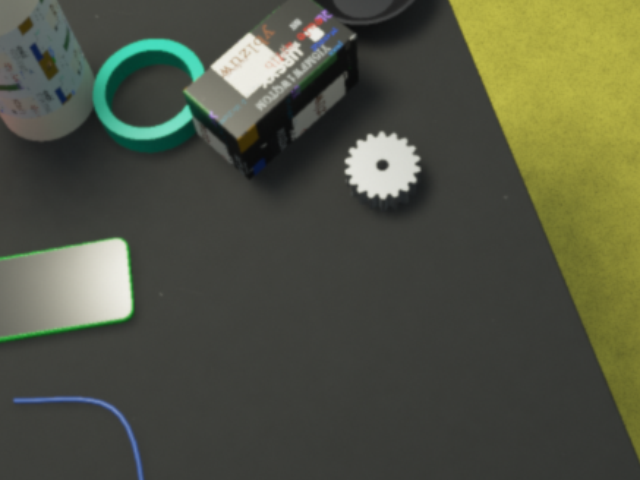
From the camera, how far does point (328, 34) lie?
823mm

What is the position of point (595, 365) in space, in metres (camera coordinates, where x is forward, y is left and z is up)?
(0.783, -0.194, -0.089)

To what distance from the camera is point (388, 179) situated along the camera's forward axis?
824mm

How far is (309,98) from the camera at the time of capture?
0.84 metres

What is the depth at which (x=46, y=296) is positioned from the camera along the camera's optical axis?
0.82 meters

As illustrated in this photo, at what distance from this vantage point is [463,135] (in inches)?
33.90

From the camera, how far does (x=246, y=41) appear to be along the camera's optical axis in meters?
0.83

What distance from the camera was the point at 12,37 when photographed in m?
0.75

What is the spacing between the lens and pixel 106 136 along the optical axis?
0.88m

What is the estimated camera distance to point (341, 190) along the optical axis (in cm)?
84.9
